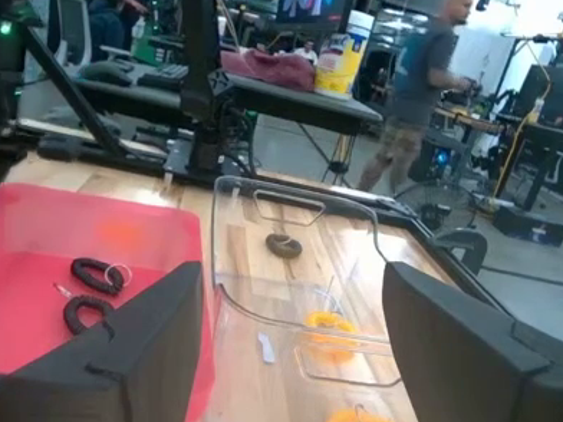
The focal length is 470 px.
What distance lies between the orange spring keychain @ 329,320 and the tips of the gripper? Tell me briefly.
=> Distance from the fingertips to the orange spring keychain @ 329,320: 37.1cm.
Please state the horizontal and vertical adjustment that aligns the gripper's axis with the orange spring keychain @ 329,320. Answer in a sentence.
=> Move the gripper 6.1cm to the right and 21.7cm down.
